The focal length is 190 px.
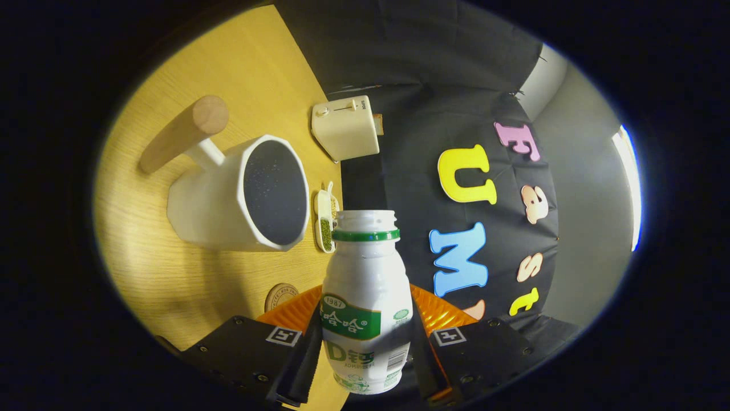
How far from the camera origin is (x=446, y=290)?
0.67 meters

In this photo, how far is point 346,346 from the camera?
0.08 m

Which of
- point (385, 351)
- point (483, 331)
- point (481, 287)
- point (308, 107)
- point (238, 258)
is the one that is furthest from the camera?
point (481, 287)

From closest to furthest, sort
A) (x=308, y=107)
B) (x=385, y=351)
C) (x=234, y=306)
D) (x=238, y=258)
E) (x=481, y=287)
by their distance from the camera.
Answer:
(x=385, y=351)
(x=234, y=306)
(x=238, y=258)
(x=308, y=107)
(x=481, y=287)

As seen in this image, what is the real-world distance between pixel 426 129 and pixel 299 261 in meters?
0.78

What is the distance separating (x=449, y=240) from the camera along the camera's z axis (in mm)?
687

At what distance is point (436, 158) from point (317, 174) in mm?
513

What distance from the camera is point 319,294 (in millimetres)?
121

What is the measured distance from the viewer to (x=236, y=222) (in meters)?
0.08

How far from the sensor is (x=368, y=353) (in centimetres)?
7.9

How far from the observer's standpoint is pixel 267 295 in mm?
183

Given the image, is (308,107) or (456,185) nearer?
(308,107)

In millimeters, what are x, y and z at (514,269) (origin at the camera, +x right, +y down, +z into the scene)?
(676, 298, 634)

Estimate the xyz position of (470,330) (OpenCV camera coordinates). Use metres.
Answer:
(0.050, 0.066, 0.064)

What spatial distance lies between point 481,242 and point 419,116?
2.282ft

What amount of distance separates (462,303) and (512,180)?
677 mm

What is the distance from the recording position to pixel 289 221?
0.12 metres

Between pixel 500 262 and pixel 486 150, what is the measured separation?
0.58 meters

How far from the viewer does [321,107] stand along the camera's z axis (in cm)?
40.3

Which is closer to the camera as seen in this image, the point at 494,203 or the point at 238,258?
the point at 238,258

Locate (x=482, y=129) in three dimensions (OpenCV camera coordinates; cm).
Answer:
(55.3, -46.6, 69.8)

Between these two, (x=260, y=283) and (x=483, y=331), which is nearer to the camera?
(x=483, y=331)

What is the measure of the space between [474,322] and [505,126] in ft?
3.53
